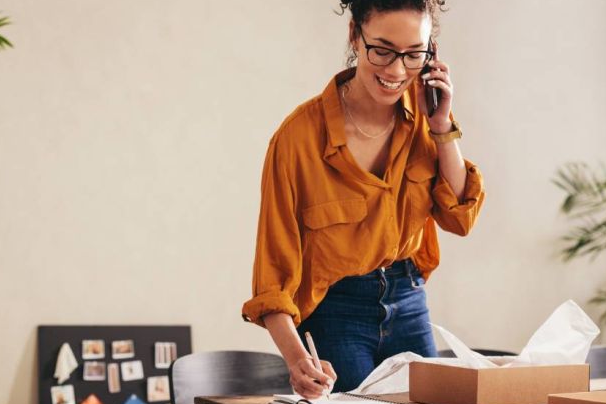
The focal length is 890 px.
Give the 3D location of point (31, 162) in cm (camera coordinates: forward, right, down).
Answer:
(347, -106, -15)

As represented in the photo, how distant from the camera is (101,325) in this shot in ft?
11.7

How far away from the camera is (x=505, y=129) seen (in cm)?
480

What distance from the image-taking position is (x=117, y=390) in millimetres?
3536

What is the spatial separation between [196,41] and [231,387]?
6.34 feet

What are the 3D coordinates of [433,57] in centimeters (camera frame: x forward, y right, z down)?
(186, 27, -30)

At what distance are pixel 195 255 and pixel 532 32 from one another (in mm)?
2400

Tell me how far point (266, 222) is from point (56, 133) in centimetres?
192

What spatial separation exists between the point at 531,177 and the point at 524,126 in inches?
11.2

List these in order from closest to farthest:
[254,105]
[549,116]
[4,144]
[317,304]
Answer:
1. [317,304]
2. [4,144]
3. [254,105]
4. [549,116]

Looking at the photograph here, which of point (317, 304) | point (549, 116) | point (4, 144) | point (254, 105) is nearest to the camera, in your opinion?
point (317, 304)

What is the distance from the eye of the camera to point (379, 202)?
1912 millimetres

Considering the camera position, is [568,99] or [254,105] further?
[568,99]

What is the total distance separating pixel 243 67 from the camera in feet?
13.1

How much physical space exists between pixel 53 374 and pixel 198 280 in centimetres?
72

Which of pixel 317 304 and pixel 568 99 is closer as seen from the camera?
pixel 317 304

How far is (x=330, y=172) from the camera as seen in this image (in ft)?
6.31

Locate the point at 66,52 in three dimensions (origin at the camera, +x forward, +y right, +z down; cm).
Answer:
(356, -94, -60)

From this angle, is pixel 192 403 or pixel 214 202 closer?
pixel 192 403

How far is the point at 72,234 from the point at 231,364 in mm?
1364

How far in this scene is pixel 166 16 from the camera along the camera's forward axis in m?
3.80

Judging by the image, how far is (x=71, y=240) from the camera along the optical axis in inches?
139

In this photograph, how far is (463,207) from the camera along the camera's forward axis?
192 centimetres
